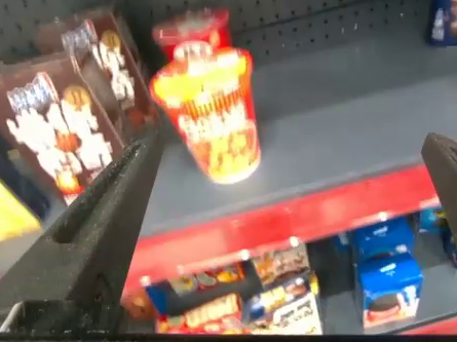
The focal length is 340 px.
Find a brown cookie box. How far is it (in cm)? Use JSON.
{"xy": [45, 99], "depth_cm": 26.9}
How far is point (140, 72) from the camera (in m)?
0.41
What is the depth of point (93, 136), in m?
0.30
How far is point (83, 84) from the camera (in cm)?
26.7
